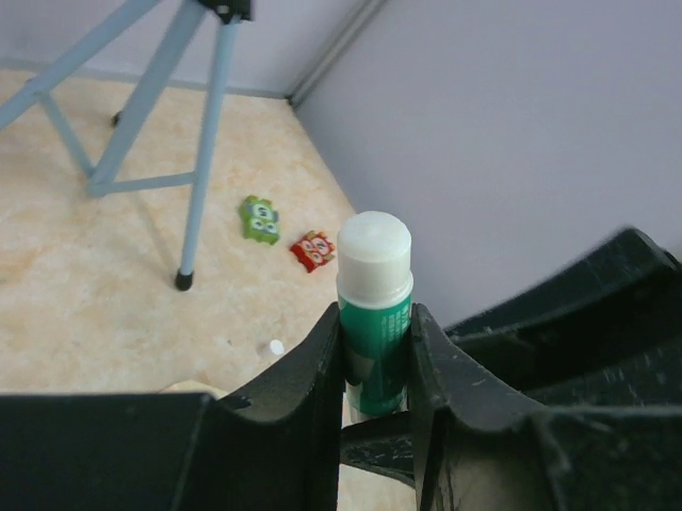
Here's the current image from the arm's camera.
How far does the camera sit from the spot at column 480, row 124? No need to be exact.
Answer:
~30 in
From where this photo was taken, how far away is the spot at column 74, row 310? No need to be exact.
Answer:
~18 in
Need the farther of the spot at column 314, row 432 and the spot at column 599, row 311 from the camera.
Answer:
The spot at column 599, row 311
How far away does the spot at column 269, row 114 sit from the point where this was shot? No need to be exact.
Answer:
~34 in
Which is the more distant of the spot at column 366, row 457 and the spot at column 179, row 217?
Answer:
The spot at column 179, row 217
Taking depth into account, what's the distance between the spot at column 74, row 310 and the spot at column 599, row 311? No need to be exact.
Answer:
~18 in
